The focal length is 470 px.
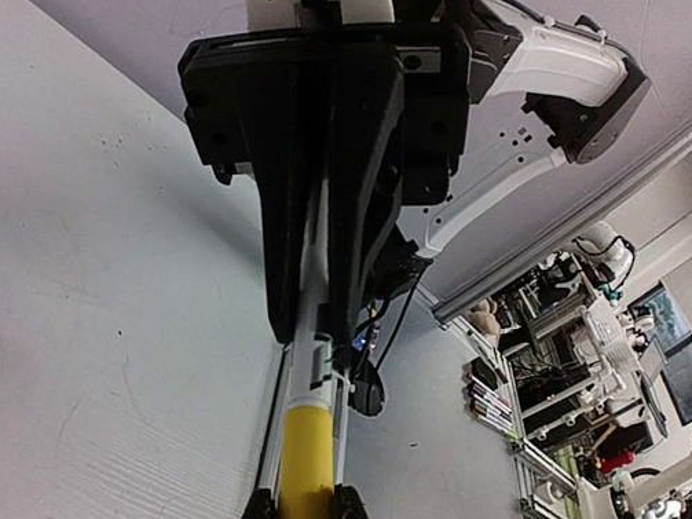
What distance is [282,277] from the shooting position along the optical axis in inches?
4.48

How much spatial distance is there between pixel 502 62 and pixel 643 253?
17.082 ft

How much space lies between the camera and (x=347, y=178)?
0.119 m

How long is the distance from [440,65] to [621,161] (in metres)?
0.680

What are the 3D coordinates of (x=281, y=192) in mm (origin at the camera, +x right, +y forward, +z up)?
(-17, 120, 17)

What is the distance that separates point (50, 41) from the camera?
490 mm

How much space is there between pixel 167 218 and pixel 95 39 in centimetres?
33.2

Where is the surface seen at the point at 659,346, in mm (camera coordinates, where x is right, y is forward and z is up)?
(1879, 2343, -503)

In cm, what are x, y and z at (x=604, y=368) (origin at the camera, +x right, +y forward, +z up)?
(100.9, 160.2, -41.3)

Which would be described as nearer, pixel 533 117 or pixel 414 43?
pixel 414 43

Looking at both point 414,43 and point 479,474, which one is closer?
point 414,43

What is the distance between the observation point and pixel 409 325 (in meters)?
0.753

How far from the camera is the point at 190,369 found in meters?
0.400

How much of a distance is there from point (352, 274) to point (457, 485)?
586 millimetres

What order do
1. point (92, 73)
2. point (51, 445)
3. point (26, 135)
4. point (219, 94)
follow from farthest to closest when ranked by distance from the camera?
point (92, 73)
point (26, 135)
point (51, 445)
point (219, 94)

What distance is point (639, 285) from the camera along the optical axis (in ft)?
14.799

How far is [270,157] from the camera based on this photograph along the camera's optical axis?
12.3 centimetres

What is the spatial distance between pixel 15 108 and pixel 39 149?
0.212 ft

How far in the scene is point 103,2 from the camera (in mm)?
535

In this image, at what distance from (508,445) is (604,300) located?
121.2 cm

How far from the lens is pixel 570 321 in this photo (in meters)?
2.207

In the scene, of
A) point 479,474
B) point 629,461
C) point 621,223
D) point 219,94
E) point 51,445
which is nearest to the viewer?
point 219,94
